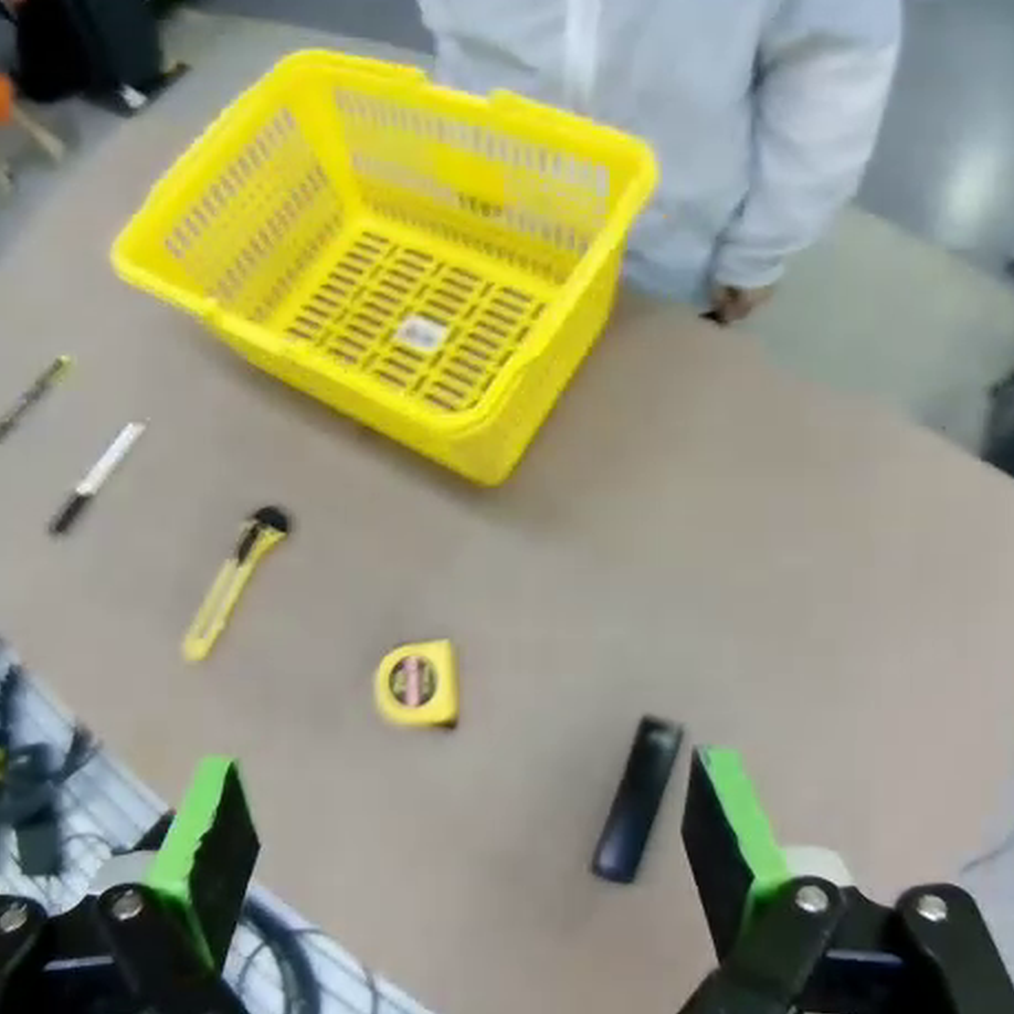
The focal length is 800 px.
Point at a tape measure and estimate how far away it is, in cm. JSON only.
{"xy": [414, 683], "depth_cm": 57.9}
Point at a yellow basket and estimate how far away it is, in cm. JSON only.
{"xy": [400, 241], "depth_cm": 73.8}
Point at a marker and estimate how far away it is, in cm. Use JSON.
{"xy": [85, 491], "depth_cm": 70.5}
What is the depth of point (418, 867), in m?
0.552
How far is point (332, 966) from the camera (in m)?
0.664
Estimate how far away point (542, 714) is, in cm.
57.8
